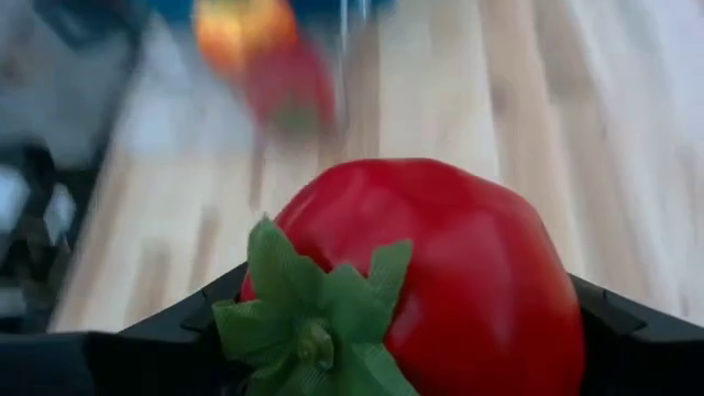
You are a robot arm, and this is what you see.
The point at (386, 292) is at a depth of 56mm.
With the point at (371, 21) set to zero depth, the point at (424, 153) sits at -58mm.
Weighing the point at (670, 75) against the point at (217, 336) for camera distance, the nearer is the point at (217, 336).
